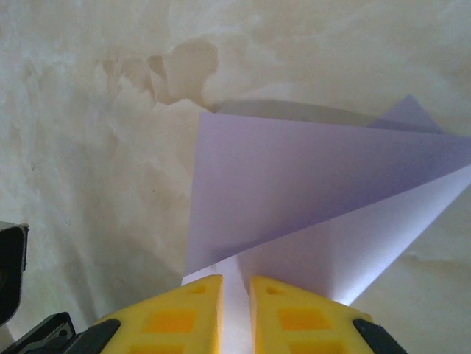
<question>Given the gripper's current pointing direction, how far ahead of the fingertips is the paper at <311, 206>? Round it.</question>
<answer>1 cm or so.</answer>
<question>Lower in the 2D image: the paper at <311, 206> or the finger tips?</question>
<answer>The finger tips are lower in the 2D image.</answer>
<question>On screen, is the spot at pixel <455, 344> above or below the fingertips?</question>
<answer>In the picture, the spot at pixel <455, 344> is below the fingertips.</answer>
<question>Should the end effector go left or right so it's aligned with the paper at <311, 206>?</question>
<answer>Right, judging by the image.</answer>
